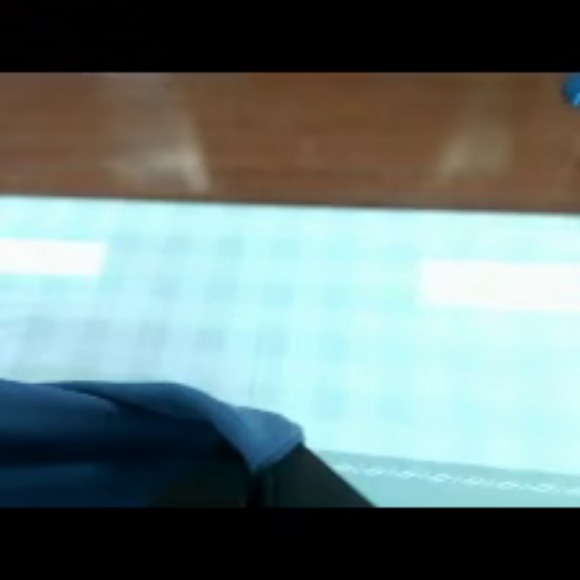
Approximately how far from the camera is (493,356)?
0.73m

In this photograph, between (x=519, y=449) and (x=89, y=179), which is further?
(x=89, y=179)

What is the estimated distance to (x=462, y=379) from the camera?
0.72m

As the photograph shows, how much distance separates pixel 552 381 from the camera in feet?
2.33

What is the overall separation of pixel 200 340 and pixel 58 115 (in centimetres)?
53.6

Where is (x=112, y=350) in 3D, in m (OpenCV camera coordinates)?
(-0.185, 0.038, 0.787)

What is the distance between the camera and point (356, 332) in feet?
2.51

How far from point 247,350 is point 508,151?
1.665 feet

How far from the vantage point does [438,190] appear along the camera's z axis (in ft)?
2.86

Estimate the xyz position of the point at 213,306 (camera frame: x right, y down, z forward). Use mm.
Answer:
(-52, -21, 806)

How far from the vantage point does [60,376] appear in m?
0.78

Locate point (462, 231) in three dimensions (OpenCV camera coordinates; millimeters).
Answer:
(295, -127, 834)

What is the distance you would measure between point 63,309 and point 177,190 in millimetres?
255

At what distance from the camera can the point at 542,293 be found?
2.536ft

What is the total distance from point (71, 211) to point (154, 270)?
0.18 meters

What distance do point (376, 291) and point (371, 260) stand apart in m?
0.05

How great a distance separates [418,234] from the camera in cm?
83.7

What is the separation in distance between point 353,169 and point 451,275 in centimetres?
23.3

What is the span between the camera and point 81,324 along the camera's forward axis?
0.81 metres
